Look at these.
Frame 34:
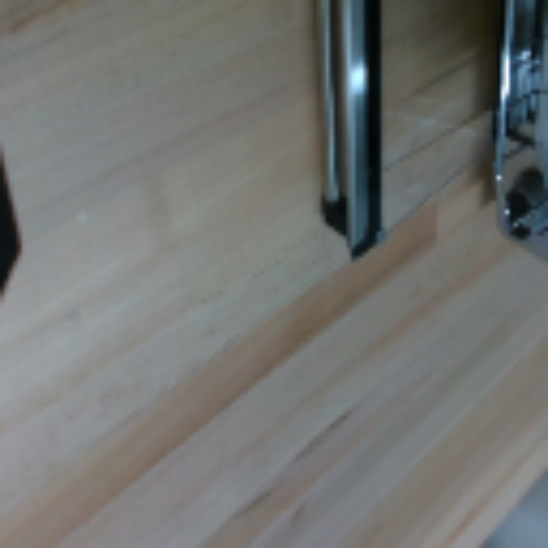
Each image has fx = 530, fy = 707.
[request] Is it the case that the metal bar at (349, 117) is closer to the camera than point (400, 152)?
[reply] yep
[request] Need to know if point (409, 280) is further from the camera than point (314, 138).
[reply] yep
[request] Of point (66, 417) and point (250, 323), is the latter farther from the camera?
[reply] yep
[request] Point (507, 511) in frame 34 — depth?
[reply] The camera is 28.3 in from point (507, 511) in frame 34.
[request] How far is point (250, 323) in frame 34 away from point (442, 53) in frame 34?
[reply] roughly 8.4 in
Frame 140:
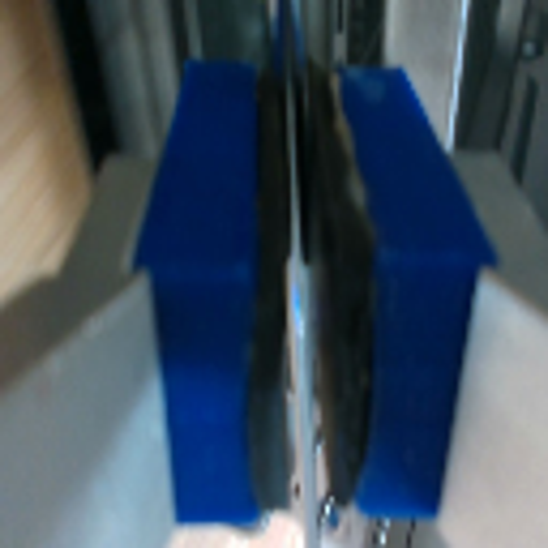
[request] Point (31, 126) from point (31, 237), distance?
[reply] Roughly 1.0 in in a straight line.
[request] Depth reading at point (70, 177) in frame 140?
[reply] 6.5 in.
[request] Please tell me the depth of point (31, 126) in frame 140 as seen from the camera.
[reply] Looks like 5.9 in.
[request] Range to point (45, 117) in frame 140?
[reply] Depth: 6.0 in.
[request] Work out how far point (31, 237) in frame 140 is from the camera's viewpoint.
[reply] 6.2 in, roughly.
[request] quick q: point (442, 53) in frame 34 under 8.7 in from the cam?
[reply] nope
